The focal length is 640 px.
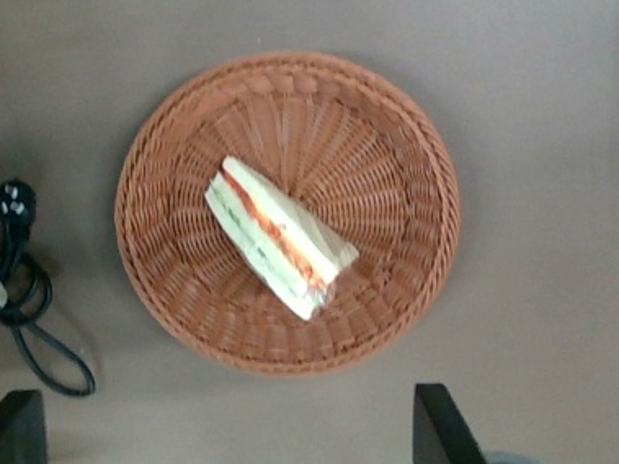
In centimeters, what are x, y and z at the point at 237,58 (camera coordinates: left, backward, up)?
(6.2, -54.0, 15.1)

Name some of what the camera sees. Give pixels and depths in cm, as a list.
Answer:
- sandwich (276, 237): 50.4 cm
- basket (169, 275): 57.9 cm

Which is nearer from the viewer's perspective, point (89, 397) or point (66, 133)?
point (66, 133)

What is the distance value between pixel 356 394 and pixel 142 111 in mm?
356

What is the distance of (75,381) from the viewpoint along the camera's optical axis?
0.65m

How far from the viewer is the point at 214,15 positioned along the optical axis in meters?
0.53

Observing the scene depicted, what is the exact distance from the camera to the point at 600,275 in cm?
63.0

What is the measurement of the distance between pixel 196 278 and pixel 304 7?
265 mm

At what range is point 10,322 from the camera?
1.955ft

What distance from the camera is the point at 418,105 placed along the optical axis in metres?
0.56

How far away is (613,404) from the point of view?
684mm

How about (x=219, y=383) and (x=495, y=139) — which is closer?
(x=495, y=139)

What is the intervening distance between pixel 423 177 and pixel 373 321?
0.471 ft

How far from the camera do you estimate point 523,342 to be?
0.65 m

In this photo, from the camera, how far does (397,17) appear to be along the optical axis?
0.53 m

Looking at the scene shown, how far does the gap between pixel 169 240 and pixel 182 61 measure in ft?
0.53

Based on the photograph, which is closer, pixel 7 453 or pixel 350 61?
pixel 7 453

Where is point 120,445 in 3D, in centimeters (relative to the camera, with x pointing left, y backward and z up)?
(19.8, -67.9, -22.2)
